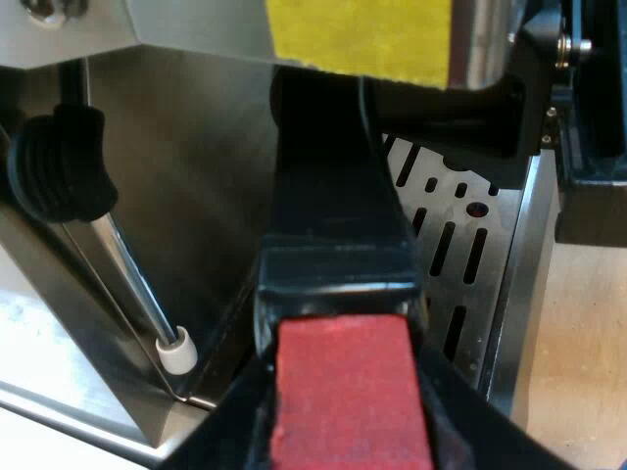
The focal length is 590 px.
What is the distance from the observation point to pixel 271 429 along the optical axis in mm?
80

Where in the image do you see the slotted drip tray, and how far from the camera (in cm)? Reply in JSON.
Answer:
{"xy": [460, 245], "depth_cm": 28.1}

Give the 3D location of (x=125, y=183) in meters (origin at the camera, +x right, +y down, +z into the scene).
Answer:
(-0.057, -0.019, 0.174)

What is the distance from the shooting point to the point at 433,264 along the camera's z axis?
0.278 metres

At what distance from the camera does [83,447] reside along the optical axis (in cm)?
23.0

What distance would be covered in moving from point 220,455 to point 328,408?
0.049ft

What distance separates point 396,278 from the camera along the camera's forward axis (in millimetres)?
89

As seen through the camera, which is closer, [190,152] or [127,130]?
[127,130]

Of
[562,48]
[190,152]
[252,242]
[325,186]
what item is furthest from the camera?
[252,242]

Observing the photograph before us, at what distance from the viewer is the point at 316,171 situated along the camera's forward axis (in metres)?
0.106

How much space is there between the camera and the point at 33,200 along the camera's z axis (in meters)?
0.142

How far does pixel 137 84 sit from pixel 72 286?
0.061 m

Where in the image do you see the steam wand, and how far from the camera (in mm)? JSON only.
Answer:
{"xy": [137, 284], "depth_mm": 186}

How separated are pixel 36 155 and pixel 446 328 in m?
0.172

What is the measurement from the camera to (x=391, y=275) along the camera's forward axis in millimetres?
89

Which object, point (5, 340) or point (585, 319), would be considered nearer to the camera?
point (5, 340)

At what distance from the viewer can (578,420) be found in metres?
0.276

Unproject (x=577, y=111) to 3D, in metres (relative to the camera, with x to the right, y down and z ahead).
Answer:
(0.065, -0.035, 0.153)

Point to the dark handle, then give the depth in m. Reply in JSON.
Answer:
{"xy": [333, 206], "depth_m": 0.099}

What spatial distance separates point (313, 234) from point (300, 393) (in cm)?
2.6

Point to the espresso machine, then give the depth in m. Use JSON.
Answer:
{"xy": [196, 166], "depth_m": 0.212}
